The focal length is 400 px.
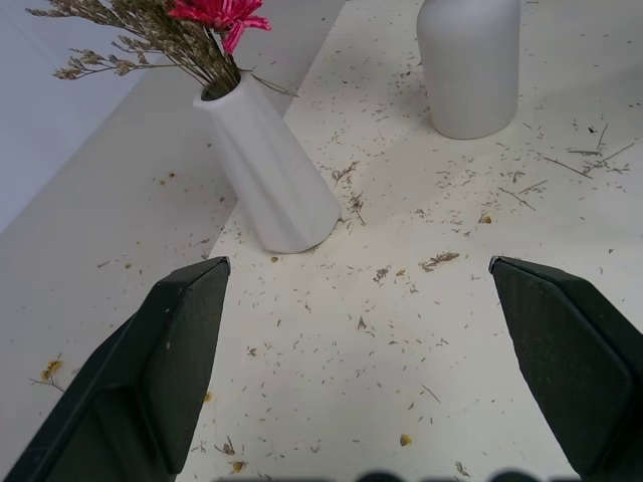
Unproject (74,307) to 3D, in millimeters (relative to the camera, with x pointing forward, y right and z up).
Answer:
(399, -249, -66)

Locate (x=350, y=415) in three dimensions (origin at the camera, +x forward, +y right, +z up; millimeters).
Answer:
(242, 18, -106)

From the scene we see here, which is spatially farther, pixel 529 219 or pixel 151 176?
pixel 151 176

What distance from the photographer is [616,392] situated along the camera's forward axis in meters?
0.061

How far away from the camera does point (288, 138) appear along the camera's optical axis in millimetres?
283

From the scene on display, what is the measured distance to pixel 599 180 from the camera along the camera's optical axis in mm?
280

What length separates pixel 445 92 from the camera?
32.3 centimetres

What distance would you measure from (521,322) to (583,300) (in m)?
0.019

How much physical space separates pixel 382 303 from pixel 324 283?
5.1 cm

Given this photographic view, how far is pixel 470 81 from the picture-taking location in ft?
1.000

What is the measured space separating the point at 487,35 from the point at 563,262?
16.7cm

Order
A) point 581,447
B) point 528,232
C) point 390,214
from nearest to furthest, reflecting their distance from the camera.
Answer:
point 581,447, point 528,232, point 390,214

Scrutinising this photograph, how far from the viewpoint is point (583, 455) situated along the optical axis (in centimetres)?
7.0

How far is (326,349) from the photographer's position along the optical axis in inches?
10.81

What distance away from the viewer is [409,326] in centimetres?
26.4

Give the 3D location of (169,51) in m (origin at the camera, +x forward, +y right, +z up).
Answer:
(0.222, -0.085, 0.109)

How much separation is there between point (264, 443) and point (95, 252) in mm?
316

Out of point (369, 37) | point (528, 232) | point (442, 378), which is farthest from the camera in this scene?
point (369, 37)

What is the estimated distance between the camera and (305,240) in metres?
0.322

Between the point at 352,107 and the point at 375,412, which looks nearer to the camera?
the point at 375,412

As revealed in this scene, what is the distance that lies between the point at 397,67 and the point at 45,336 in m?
0.477

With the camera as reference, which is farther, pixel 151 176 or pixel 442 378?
pixel 151 176

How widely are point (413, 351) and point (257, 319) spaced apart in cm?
12.4
